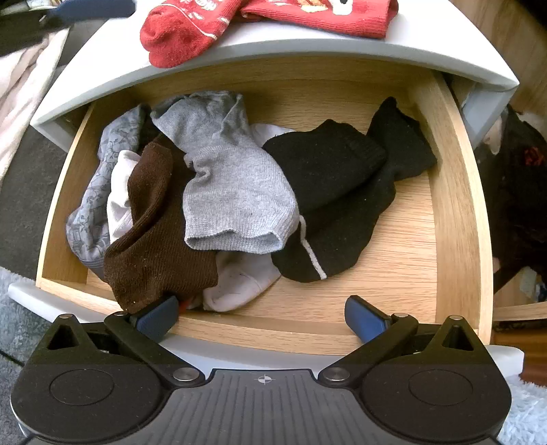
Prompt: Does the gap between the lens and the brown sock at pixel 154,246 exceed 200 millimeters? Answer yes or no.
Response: no

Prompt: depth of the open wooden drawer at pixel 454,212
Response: roughly 150 millimeters

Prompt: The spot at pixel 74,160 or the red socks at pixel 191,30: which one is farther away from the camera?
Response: the spot at pixel 74,160

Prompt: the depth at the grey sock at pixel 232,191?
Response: roughly 154 millimeters

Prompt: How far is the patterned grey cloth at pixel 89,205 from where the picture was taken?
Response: roughly 175 millimeters

